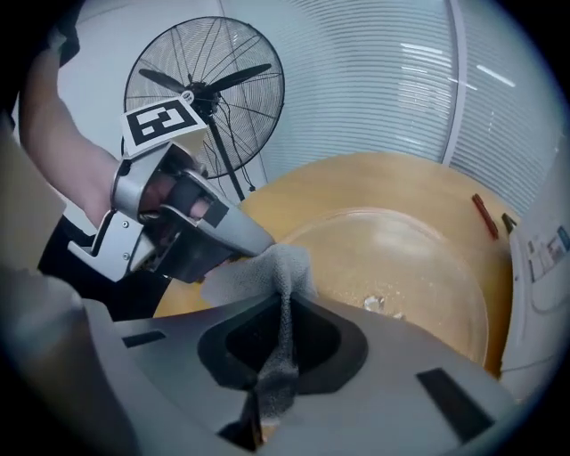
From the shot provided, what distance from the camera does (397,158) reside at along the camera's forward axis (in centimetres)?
31.1

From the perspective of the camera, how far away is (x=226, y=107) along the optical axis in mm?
475

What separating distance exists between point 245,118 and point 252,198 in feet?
1.720

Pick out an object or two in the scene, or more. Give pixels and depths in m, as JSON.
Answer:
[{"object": "plate", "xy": [402, 259], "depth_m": 0.112}, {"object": "grey cloth", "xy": [276, 266], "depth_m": 0.111}]

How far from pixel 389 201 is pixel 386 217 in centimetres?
5.4

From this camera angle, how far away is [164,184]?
0.084 metres

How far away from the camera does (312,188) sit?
23.9cm

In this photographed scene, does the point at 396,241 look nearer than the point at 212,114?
Yes

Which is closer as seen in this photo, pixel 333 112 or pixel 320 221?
pixel 320 221

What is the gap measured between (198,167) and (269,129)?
0.561m

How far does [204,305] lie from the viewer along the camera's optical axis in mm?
129

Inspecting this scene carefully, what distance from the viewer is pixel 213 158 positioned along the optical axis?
631 mm

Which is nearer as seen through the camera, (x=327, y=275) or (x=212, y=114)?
(x=327, y=275)

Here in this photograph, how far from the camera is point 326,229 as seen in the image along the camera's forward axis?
0.159 meters

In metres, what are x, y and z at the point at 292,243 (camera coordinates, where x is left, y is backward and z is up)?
(-0.008, -0.154, -0.019)

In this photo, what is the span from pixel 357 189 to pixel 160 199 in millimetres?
269

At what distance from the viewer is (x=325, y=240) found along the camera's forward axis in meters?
0.148

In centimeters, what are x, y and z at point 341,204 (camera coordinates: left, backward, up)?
(-8.6, -19.6, 3.5)
